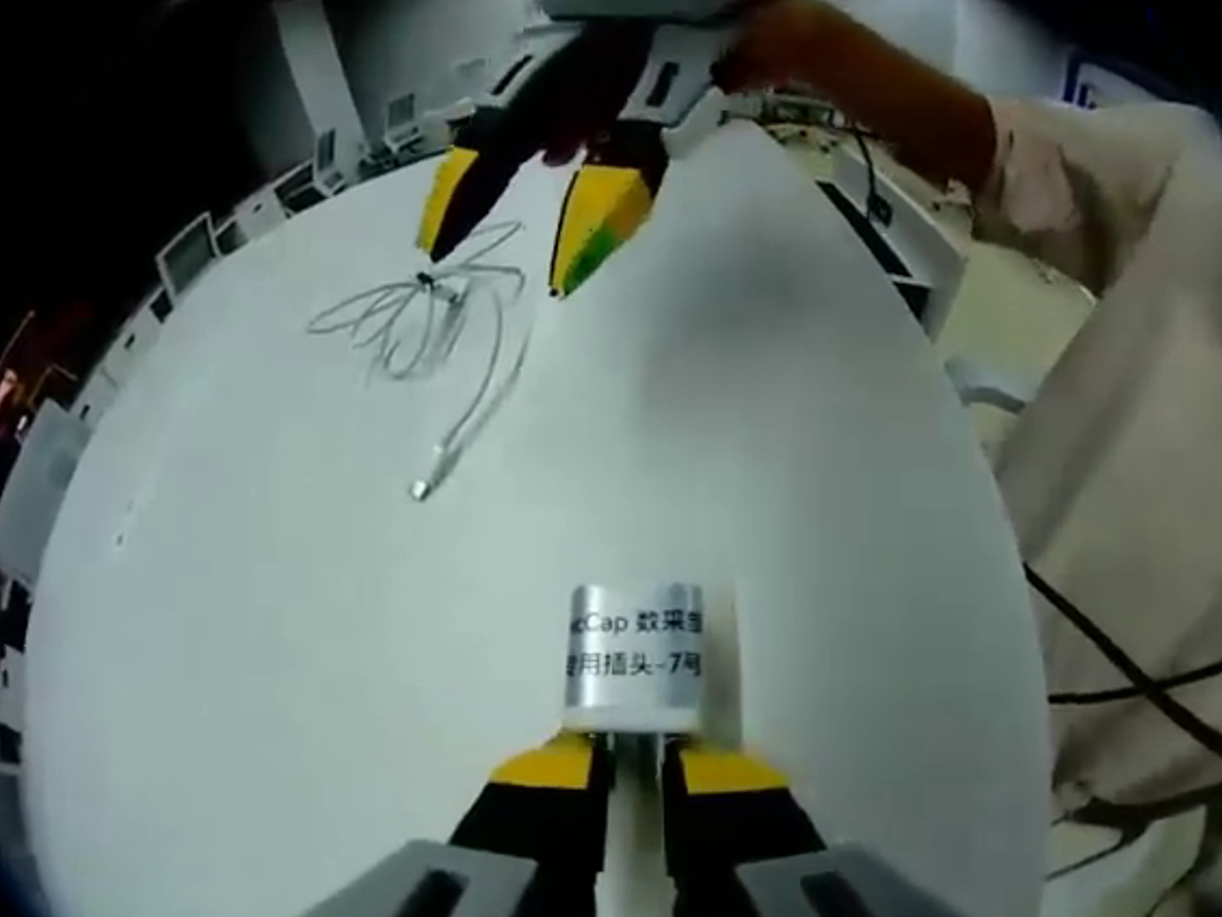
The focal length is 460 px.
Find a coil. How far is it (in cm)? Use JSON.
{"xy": [429, 284], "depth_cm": 22.2}
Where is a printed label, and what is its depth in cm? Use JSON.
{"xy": [636, 656], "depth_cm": 11.1}
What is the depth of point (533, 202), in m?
0.33
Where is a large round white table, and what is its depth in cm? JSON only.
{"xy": [766, 466], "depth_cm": 17.1}
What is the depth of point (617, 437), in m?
0.18
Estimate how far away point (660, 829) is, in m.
0.12
